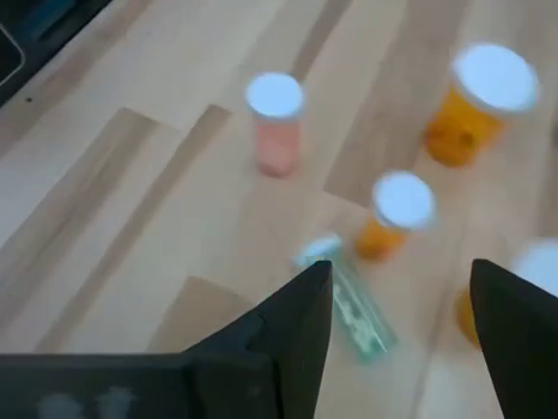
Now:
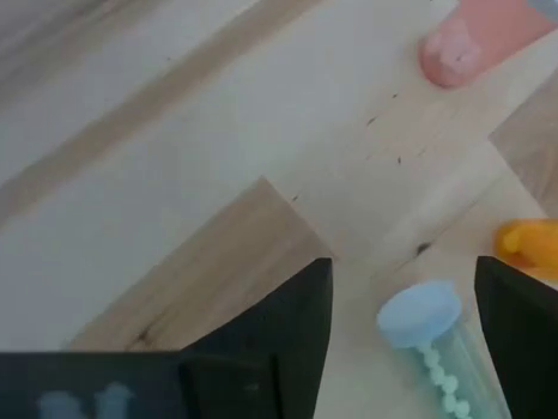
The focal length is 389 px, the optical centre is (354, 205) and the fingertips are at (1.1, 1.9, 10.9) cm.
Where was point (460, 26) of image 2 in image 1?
[270, 142]
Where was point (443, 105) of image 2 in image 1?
[287, 185]
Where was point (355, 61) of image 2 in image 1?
[222, 186]
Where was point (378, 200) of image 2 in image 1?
[269, 255]
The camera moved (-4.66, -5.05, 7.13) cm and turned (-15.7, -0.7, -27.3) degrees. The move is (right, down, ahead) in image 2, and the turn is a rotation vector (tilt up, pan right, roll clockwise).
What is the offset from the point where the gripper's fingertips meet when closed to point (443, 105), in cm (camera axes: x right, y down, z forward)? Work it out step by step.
Match in image 1: (287, 185)
Lens distortion: small
Without the rotation = (287, 185) rotated by (15.7, 0.7, 27.3) degrees = (331, 48)
Parallax in x = 331 - 443 = -112 px
Pixels from centre = 331 - 354 = -23 px
Depth = (focal length * move right - pixels from centre * move ahead) / parallax = (389 * (-4.66) - (-23) * 7.13) / (-112) = (-1812.74 - (-163.99)) / (-112) = -1648.75 / (-112) = 14.7 cm
Right of the camera = (x - centre x) * depth / focal length = (443 - 354) * 14.7 / 389 = 3.4 cm
Down from the camera = (y - centre y) * depth / focal length = (105 - 205) * 14.7 / 389 = -3.8 cm
Offset = (right, down, depth) - fingertips = (3.4, -3.8, 14.7) - (1.1, 1.9, 10.9) = (2.3, -5.7, 3.8) cm
Would the fingertips close on that exact spot? no
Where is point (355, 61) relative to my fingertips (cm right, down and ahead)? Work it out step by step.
Match in image 1: (222, 186)
Lens distortion: small
Without the rotation = (222, 186) rotated by (15.7, 0.7, 27.3) degrees = (269, 16)
Parallax in x = 269 - 355 = -86 px
Pixels from centre = 269 - 354 = -85 px
Depth = (focal length * move right - pixels from centre * move ahead) / parallax = (389 * (-4.66) - (-85) * 7.13) / (-86) = (-1812.74 - (-606.05)) / (-86) = -1206.69 / (-86) = 14.0 cm
Right of the camera = (x - centre x) * depth / focal length = (355 - 354) * 14.0 / 389 = 0.0 cm
Down from the camera = (y - centre y) * depth / focal length = (61 - 205) * 14.0 / 389 = -5.2 cm
Offset = (right, down, depth) - fingertips = (0.0, -5.2, 14.0) - (1.1, 1.9, 10.9) = (-1.1, -7.1, 3.1) cm
Would the fingertips close on that exact spot? no
